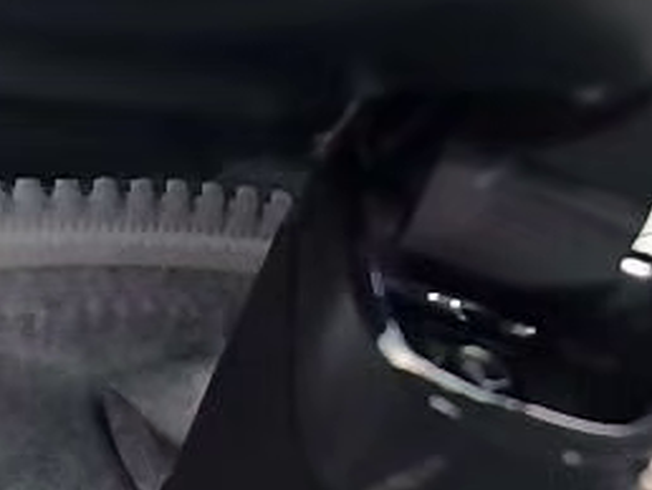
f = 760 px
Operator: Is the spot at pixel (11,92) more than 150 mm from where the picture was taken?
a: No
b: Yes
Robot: a
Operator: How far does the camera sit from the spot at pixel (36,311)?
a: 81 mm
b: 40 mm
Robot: a
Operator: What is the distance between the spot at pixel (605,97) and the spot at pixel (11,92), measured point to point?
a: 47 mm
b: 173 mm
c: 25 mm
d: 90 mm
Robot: a
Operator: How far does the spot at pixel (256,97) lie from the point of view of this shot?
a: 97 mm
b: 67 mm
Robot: b
